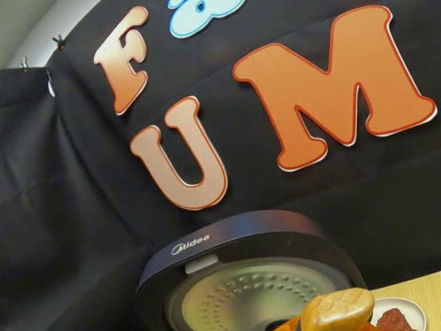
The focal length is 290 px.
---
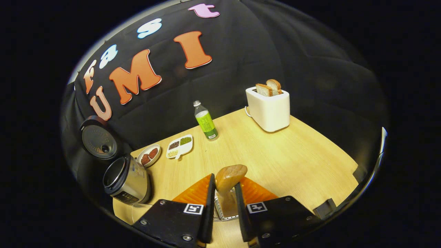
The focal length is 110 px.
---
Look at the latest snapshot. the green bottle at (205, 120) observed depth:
0.448 m.
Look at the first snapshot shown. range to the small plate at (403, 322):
0.383 m.
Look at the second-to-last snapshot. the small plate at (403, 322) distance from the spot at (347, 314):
0.497 m.
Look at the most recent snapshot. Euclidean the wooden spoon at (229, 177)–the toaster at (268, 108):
0.304 m.
